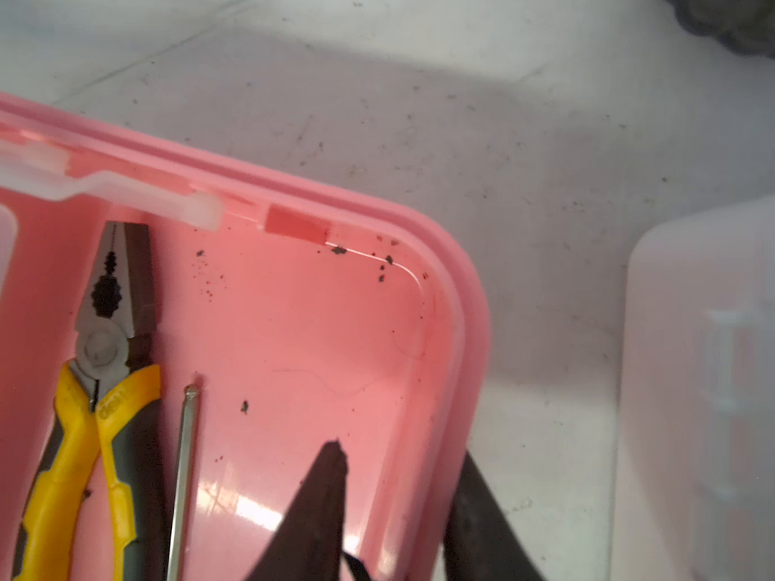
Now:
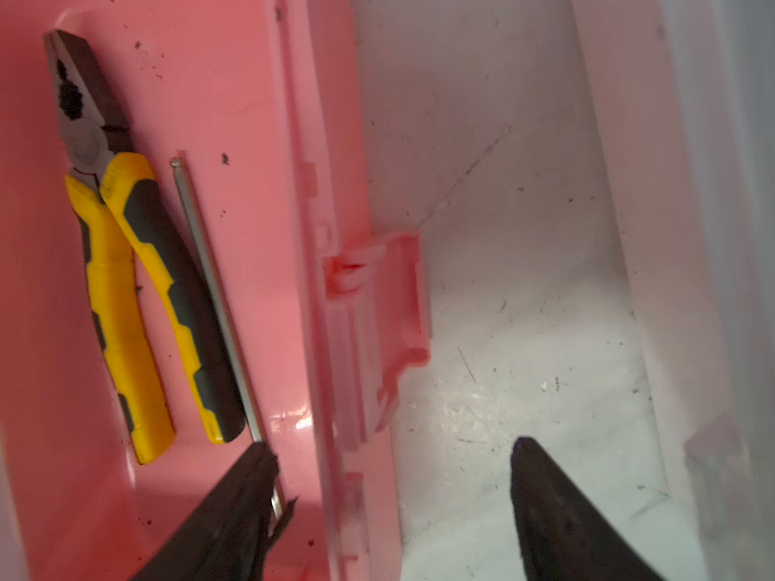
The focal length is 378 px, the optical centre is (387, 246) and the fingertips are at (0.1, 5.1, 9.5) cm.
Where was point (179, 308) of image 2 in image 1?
[129, 569]
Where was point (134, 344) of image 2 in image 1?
[51, 571]
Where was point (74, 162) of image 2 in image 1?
[80, 357]
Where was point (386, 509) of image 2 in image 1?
out of view
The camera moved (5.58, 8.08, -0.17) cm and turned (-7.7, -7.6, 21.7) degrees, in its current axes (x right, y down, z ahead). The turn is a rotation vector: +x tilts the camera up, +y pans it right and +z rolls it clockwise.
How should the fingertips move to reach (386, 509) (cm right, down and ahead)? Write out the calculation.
In image 1: out of view, so can't triangulate
Depth ≈ 15.2 cm
Right of the camera ≈ 0.0 cm
Down from the camera ≈ 9.9 cm
From the fingertips = (right, down, depth) - fingertips = (0.0, 9.9, 15.2) - (0.1, 5.1, 9.5) = (-0.1, 4.8, 5.7) cm
If I closed now, would that point be between the fingertips? no
